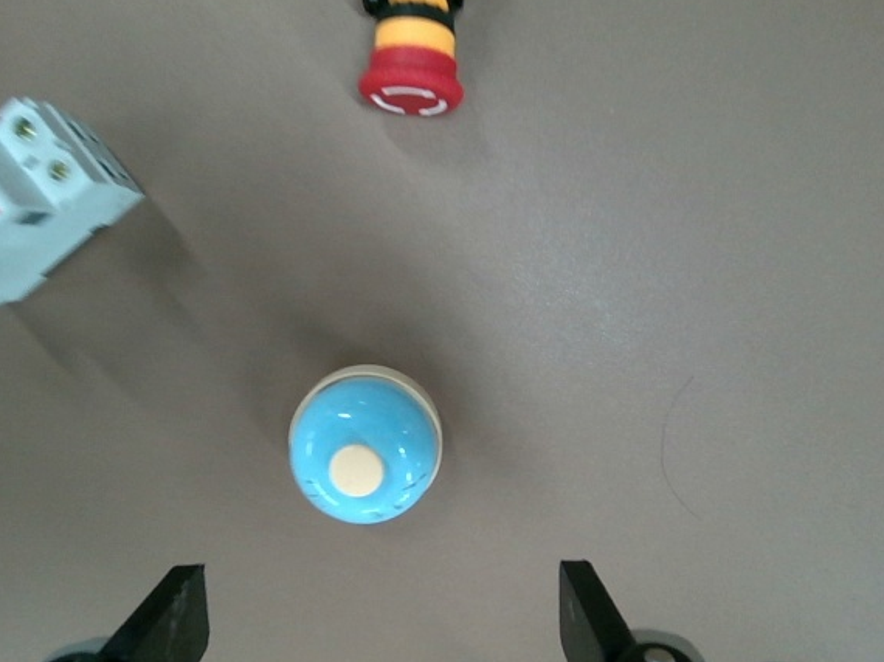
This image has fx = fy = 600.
Operator: Along the tool's pointing axis, how far past the tip is the red button located at (414, 50)?
[A] 0.088 m [B] 0.058 m
Robot: B
Operator: What lateral offset separates the white breaker located at (10, 205) from the gripper's fingertips?
[A] 0.118 m right [B] 0.118 m left
Robot: B
Operator: Say the move that gets the fingers lined up with the red button located at (414, 50).
[A] 0.009 m right, 0.158 m down [B] 0.009 m right, 0.158 m up
Robot: B
Operator: Find the depth of the white breaker located at (10, 205).
[A] 0.113 m [B] 0.187 m
Robot: B
